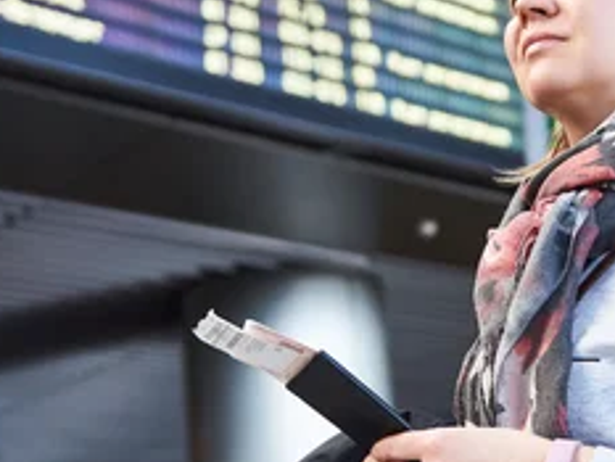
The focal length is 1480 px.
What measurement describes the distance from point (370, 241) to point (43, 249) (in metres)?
1.23

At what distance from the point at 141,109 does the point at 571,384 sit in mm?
3037

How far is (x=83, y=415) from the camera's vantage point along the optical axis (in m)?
8.76

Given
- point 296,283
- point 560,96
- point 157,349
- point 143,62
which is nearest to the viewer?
point 560,96

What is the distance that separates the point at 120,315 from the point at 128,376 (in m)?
1.28

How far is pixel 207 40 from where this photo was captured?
4.19 metres

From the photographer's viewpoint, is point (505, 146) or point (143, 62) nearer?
point (143, 62)

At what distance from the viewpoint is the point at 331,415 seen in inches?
48.1

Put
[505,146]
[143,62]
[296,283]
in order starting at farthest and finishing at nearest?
[296,283], [505,146], [143,62]

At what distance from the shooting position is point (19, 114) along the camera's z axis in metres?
4.09

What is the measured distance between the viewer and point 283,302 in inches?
229

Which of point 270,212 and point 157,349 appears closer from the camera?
point 270,212

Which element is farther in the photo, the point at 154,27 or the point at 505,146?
the point at 505,146

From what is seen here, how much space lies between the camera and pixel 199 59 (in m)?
4.15

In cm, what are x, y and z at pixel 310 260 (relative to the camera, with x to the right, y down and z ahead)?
(1, 11, 583)

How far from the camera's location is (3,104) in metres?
4.00

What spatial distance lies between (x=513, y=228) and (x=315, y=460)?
0.92ft

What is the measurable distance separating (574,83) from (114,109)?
9.15 feet

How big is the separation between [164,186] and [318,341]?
1234 millimetres

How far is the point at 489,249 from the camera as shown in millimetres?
1381

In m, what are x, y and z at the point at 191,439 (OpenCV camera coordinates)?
(-0.45, 0.81, 5.79)

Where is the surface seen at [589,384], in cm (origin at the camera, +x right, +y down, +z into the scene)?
(23, 13, 120)

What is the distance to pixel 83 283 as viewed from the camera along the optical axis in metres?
6.13
